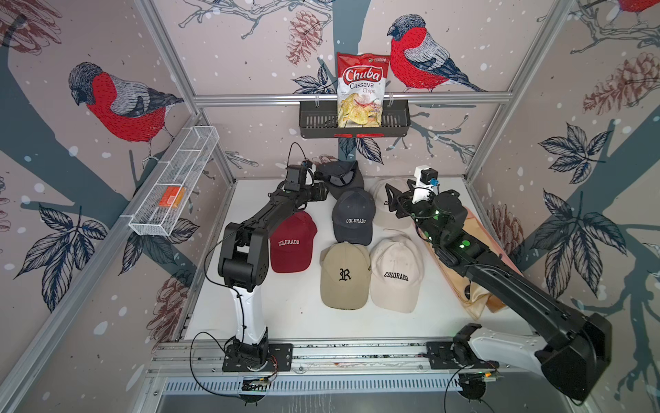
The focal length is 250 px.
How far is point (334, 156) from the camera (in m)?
1.205
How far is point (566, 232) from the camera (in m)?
0.755
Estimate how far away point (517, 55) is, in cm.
85.8
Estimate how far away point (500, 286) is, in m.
0.476
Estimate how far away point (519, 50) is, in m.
0.847
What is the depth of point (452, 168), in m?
1.241
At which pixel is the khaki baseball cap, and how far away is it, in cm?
(345, 267), 85.8 cm
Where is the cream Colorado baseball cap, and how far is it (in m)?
(397, 267), 0.862 m
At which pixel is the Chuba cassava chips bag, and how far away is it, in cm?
(361, 78), 86.2 cm
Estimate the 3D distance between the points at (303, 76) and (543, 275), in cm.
108.8
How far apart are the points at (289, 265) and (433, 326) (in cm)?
53.4
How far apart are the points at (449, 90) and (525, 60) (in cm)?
24.4
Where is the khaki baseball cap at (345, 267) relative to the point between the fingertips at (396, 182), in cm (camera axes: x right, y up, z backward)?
-14.3, -28.1, -13.9
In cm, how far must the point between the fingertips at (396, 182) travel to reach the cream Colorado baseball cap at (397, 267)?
32.0
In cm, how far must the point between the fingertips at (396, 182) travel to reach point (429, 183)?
14.4
